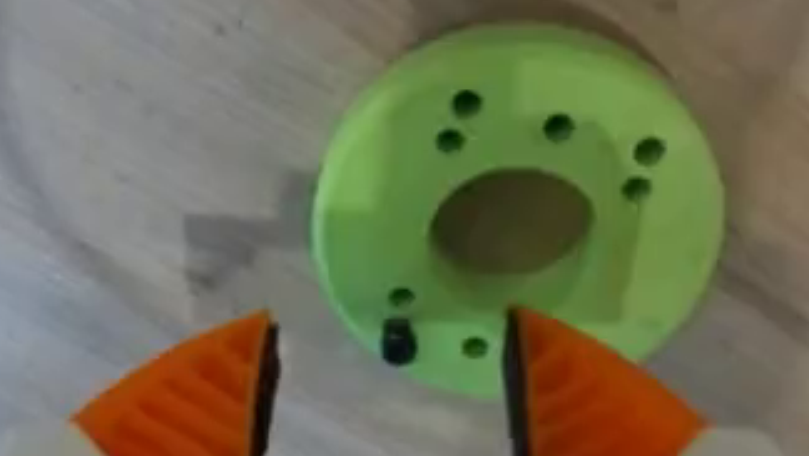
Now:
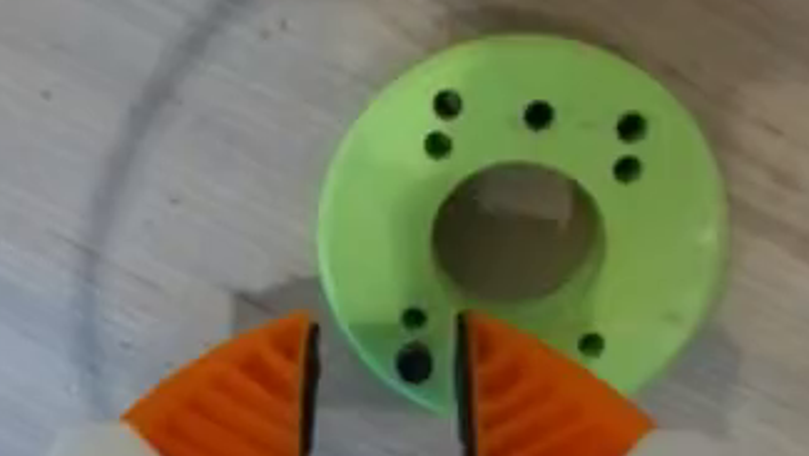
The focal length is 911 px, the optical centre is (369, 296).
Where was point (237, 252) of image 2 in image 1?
[183, 233]
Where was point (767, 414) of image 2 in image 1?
hidden
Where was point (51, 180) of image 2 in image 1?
out of view
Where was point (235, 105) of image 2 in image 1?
[185, 96]
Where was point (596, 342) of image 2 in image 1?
hidden
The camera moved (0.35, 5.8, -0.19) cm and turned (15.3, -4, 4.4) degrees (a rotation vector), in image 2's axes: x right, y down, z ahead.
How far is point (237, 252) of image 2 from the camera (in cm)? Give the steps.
Same point in image 1: (183, 233)
Lens distortion: small
With the camera's turn undone = (183, 233) rotated by (-15.3, 4, -4.4) degrees = (251, 490)
Disparity in y = 490 − 252 = 238 px
Pixels from centre = 490 − 296 = 194 px
Depth = (focal length × move down − pixels from centre × move ahead) / disparity = (911 × 5.8 − 194 × (-0.19)) / 238 = (5283.8 − (-36.86)) / 238 = 5320.66 / 238 = 22.4 cm
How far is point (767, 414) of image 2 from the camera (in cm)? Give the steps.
Same point in image 1: hidden, so can't triangulate
Depth ≈ 22.4 cm
